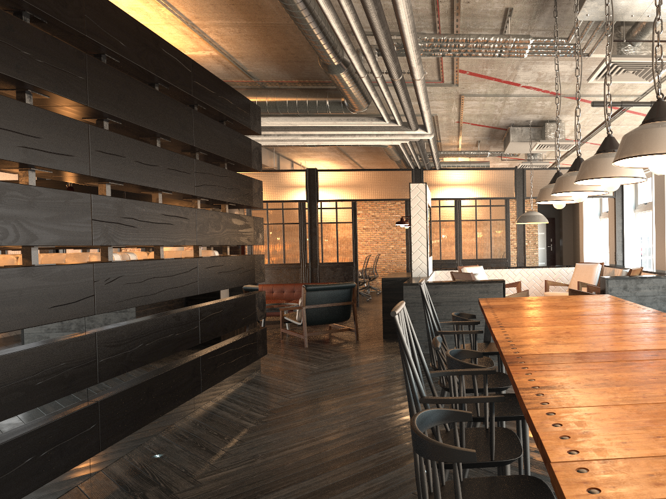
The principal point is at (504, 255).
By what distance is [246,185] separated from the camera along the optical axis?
524 centimetres

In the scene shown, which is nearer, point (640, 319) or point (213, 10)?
point (640, 319)

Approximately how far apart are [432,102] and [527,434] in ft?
17.7

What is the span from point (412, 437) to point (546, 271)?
836 centimetres

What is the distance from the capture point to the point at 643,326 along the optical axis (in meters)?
2.95

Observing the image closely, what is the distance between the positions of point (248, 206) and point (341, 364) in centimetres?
189

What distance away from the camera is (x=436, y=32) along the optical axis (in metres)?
4.69

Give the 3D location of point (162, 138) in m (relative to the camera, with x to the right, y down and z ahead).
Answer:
(-2.45, -0.84, 3.88)

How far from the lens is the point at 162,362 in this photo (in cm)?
380

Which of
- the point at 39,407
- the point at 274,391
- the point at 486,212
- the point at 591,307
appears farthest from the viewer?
the point at 486,212

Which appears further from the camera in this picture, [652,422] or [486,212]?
[486,212]

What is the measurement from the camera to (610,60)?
269cm

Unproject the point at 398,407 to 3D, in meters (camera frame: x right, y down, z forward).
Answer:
(-0.82, 1.19, 4.22)

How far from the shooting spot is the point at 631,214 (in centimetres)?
1156

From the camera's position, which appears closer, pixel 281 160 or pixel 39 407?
pixel 39 407

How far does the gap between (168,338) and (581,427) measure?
3.50 meters

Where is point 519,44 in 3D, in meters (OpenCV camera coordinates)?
(0.12, -1.71, 4.38)

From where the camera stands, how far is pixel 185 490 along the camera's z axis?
2.83 metres

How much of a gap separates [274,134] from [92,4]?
4107mm

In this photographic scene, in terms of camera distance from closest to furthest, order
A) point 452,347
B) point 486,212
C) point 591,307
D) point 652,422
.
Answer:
1. point 652,422
2. point 591,307
3. point 452,347
4. point 486,212

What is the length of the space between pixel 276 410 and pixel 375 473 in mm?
1597

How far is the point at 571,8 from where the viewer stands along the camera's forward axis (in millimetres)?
4265

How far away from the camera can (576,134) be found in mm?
3360
